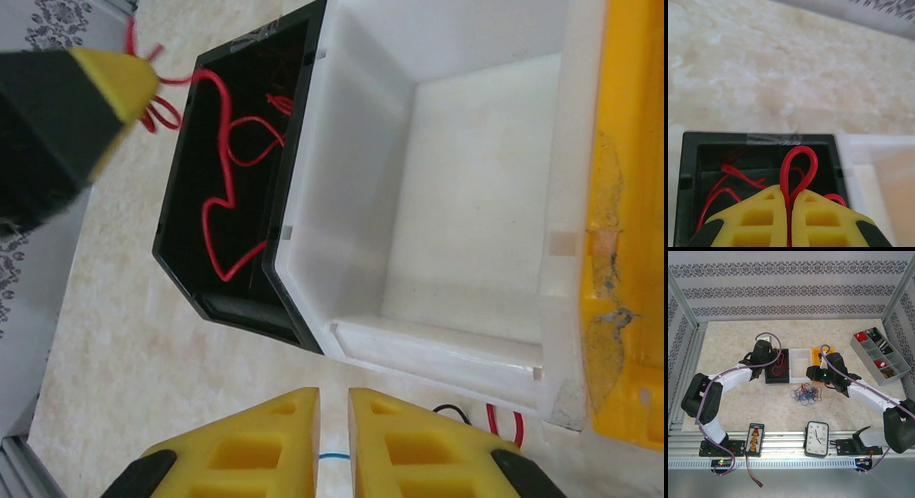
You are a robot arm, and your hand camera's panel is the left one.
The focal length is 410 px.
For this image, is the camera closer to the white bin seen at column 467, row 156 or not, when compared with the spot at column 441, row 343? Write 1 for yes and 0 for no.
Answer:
0
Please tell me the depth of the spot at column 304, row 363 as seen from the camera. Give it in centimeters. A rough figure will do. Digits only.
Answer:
27
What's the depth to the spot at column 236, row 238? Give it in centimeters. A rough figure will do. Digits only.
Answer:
31
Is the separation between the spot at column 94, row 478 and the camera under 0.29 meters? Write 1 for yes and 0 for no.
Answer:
0
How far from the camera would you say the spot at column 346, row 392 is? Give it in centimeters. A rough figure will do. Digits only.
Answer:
24
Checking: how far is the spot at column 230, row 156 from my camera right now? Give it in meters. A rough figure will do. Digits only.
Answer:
0.29
